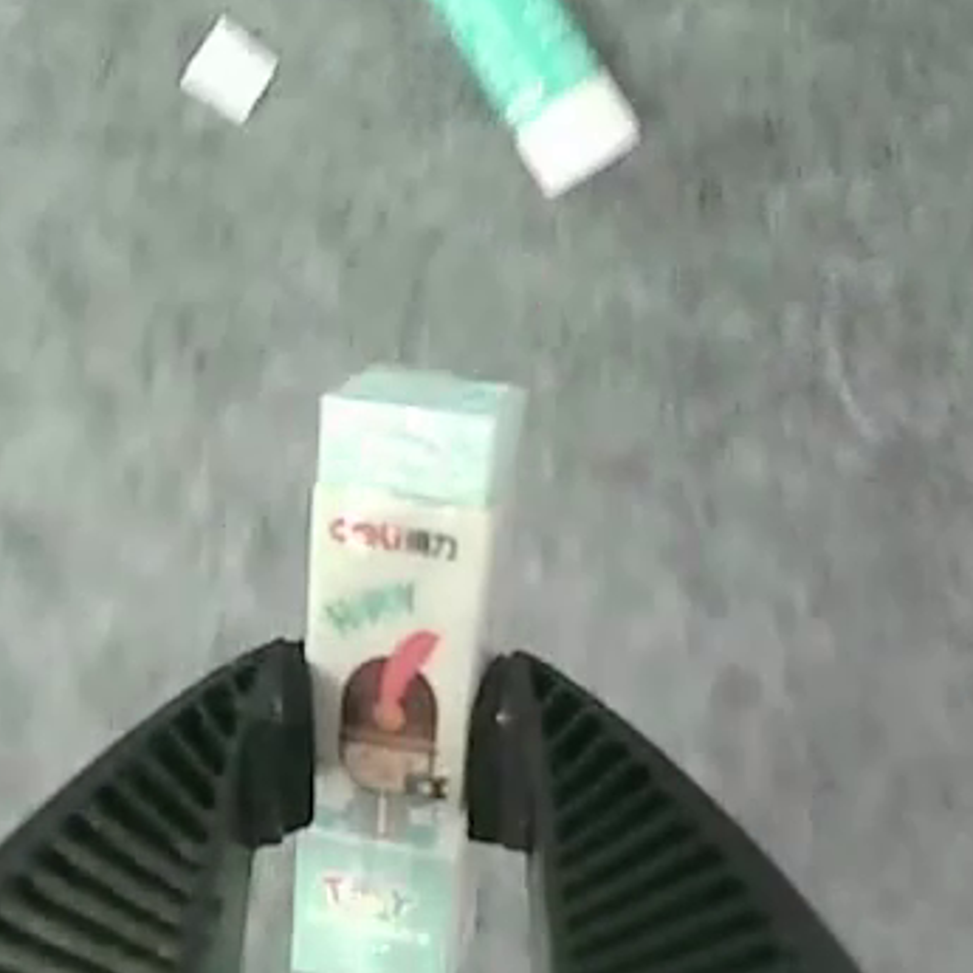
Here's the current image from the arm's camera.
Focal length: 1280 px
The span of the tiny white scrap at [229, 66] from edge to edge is 1.5 centimetres.
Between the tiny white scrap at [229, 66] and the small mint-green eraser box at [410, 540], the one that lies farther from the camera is the tiny white scrap.
